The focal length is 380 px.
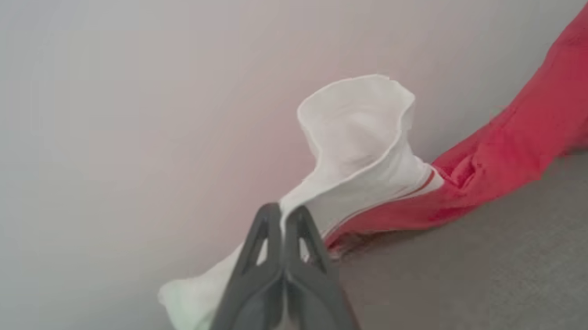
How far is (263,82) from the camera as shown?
1.072ft

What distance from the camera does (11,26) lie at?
0.236 m

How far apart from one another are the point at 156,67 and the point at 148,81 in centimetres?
1.3

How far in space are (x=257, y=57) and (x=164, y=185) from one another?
0.142 meters

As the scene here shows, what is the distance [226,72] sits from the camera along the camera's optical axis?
0.309 metres

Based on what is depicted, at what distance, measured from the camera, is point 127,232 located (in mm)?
358

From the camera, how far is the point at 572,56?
24.9cm

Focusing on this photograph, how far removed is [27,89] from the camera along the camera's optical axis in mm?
260

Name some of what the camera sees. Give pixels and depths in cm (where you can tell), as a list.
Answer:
- garment [570, 91]: 25.3 cm
- white sleeve [355, 123]

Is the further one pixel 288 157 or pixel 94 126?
pixel 288 157

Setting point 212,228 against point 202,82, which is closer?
point 202,82

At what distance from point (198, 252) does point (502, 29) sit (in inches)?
15.56

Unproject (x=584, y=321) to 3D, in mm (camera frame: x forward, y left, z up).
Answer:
(201, -152, -82)

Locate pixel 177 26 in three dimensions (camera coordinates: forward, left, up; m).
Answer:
(0.276, 0.086, 0.102)

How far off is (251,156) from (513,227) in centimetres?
22.0

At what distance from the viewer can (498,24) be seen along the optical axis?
1.281 feet

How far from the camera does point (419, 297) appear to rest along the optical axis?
0.243 meters
